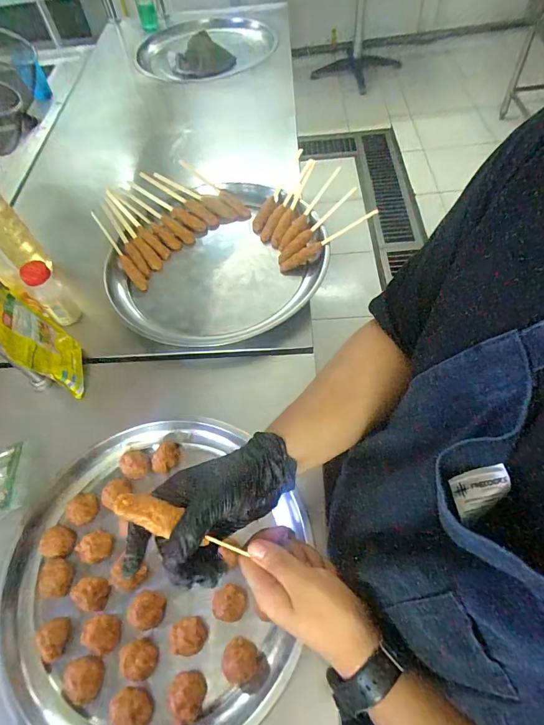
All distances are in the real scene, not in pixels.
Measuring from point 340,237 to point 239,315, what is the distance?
0.800 ft

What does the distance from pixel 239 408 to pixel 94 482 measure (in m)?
0.250

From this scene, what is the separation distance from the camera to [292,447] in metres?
0.393

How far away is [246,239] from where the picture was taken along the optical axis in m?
0.865

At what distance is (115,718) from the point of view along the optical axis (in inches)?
17.11

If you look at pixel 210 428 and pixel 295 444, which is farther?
pixel 210 428

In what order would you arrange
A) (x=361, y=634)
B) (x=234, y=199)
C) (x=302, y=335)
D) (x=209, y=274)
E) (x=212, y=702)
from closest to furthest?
(x=361, y=634) < (x=212, y=702) < (x=302, y=335) < (x=209, y=274) < (x=234, y=199)

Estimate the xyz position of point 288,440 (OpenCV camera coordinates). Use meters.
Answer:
(0.016, 0.077, 0.395)

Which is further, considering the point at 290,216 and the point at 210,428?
the point at 290,216

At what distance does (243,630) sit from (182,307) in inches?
20.35

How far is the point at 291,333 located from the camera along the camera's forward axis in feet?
2.297

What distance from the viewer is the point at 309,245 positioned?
2.597ft

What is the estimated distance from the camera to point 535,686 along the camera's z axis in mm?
194

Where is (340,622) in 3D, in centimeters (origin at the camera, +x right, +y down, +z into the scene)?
(5.3, 19.9, 30.8)

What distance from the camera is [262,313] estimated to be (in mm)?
740

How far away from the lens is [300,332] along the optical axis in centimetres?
70.0

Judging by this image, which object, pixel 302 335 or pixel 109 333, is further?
pixel 109 333

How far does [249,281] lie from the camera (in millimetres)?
777

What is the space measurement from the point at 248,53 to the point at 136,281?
123.7 centimetres

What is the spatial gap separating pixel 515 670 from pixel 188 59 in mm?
1800

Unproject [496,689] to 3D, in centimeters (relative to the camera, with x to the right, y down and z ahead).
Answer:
(12.3, 17.9, 22.0)

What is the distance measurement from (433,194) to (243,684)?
2.361 meters

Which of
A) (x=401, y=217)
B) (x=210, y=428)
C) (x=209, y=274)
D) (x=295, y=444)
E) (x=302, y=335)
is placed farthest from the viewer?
(x=401, y=217)
